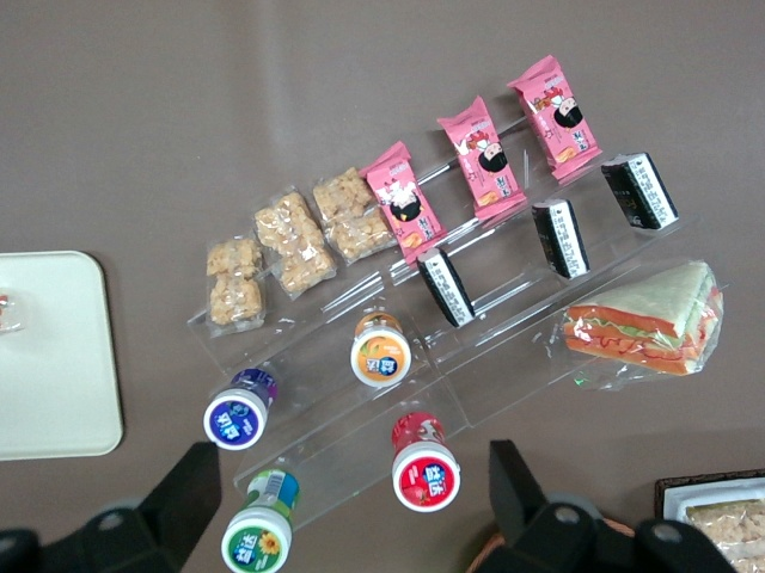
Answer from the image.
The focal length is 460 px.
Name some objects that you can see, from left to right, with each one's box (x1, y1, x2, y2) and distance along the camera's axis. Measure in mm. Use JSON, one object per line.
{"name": "white tray", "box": [0, 251, 123, 460], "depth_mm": 587}
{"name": "clear plastic tray", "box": [189, 119, 697, 528], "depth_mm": 603}
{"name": "pink snack packet", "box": [360, 141, 446, 265], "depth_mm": 506}
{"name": "black rectangular snack package", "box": [417, 248, 475, 327], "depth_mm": 438}
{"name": "pink snack packet", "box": [437, 97, 526, 221], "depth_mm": 503}
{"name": "pink snack packet", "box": [508, 55, 601, 180], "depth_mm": 491}
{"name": "black rectangular snack package", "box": [532, 199, 589, 279], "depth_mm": 433}
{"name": "wrapped sandwich", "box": [563, 261, 723, 375], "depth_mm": 340}
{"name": "black rectangular snack package", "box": [601, 153, 678, 230], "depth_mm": 432}

